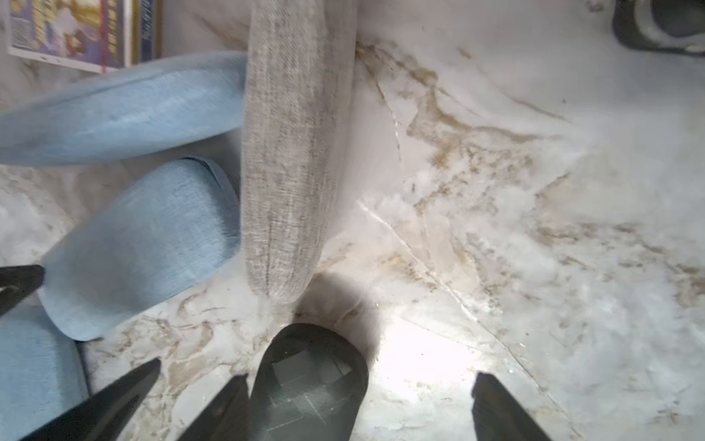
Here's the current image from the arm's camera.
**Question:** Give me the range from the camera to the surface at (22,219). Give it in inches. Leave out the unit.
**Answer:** 10.3

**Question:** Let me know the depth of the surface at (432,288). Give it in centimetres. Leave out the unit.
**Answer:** 18.7

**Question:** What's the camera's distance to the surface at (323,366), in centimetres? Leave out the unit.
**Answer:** 18.1

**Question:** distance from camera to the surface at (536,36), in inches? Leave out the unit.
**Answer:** 5.7

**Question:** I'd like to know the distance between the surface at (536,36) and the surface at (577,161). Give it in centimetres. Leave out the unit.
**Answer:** 5.6

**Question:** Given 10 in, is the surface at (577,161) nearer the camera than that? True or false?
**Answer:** True

